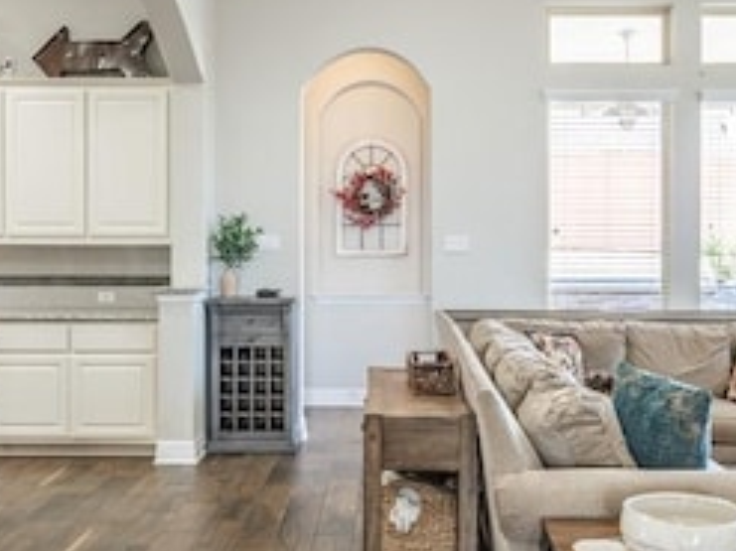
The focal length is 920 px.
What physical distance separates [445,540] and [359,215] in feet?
15.7

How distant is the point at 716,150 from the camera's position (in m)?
6.22

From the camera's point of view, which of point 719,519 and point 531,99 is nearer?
point 719,519

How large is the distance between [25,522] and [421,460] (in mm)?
2279

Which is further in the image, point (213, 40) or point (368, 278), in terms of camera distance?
point (368, 278)

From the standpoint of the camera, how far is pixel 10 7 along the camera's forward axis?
6.28 metres

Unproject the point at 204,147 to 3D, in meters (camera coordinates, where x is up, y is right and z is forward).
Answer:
(0.81, -1.04, 5.85)

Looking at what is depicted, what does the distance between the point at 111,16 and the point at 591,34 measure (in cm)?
329

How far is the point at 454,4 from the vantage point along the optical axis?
6.22m

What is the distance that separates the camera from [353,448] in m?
6.08

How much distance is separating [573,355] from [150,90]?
310 cm

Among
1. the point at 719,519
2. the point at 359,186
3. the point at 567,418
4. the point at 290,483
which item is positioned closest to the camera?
the point at 719,519

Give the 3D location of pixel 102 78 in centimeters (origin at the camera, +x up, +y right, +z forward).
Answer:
(126, -169, 591)

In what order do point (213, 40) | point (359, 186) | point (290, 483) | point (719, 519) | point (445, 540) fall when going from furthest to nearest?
point (359, 186), point (213, 40), point (290, 483), point (445, 540), point (719, 519)

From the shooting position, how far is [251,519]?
4.55m

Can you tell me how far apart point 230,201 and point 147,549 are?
2783 mm

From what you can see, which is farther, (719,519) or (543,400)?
(543,400)

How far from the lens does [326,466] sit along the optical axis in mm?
5599

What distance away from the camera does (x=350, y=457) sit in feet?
19.1

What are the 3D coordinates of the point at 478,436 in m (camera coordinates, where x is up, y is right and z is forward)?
(-0.58, 0.40, 3.33)

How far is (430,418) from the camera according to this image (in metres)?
3.27

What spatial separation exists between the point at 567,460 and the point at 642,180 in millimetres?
4002

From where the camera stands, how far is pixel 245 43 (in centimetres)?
627
